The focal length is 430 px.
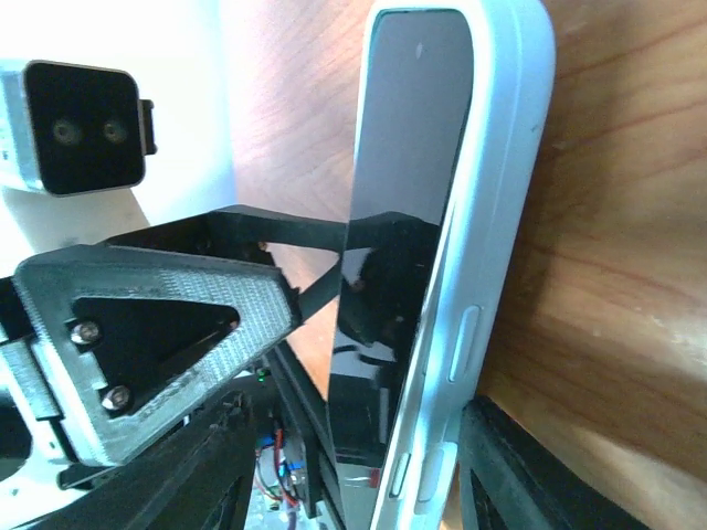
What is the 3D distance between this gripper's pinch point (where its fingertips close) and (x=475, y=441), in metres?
0.025

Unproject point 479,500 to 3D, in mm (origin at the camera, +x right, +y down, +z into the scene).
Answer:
(25, 48, 86)

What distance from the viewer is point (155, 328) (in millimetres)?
128

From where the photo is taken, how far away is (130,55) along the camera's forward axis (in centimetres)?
53.9

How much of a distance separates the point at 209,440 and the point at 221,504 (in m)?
0.016

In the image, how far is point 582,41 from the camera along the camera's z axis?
7.1cm

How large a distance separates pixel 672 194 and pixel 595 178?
0.013 meters

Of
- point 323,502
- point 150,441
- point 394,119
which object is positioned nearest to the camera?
point 394,119

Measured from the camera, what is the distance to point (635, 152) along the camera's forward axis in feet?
0.213

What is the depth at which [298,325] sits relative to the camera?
109mm

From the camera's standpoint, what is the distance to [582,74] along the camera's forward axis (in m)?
0.071

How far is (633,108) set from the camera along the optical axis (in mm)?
64

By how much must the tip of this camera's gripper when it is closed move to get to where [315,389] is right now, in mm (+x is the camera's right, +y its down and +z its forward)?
(-27, 52, 194)

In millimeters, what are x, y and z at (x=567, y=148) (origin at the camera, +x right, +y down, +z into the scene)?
(38, -20, 76)

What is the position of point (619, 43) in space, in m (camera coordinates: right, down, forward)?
(0.041, -0.033, 0.065)

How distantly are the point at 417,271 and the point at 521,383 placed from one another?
0.122 feet

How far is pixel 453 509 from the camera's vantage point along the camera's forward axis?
0.421 ft

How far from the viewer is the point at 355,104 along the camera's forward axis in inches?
6.35

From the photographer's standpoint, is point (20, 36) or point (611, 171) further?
point (20, 36)

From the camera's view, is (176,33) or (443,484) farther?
(176,33)

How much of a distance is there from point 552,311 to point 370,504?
0.069 meters

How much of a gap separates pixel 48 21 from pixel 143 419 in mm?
586

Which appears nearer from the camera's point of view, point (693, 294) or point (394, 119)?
point (693, 294)

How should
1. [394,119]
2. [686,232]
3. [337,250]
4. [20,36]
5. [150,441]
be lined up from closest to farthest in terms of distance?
[686,232]
[394,119]
[150,441]
[337,250]
[20,36]

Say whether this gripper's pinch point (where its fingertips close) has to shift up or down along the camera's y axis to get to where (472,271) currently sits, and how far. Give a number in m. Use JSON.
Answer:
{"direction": "up", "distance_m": 0.031}

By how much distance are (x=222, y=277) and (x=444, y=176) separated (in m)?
0.062

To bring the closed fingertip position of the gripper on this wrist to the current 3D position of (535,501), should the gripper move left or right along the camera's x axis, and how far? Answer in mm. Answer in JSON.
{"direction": "right", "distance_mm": 24}
